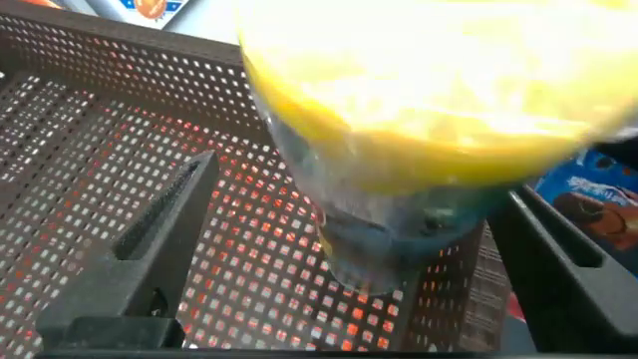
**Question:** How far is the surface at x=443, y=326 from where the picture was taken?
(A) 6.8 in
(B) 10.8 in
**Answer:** (A) 6.8 in

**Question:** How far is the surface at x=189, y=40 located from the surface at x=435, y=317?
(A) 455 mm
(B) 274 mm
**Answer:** (B) 274 mm

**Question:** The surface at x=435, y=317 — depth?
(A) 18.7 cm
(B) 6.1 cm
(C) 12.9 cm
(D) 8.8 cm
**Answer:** (A) 18.7 cm

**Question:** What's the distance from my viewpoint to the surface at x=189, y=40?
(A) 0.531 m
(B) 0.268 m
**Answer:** (B) 0.268 m

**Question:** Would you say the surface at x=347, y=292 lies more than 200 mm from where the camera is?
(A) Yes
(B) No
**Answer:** (A) Yes

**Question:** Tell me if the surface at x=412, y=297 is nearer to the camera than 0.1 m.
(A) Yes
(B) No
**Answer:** (B) No

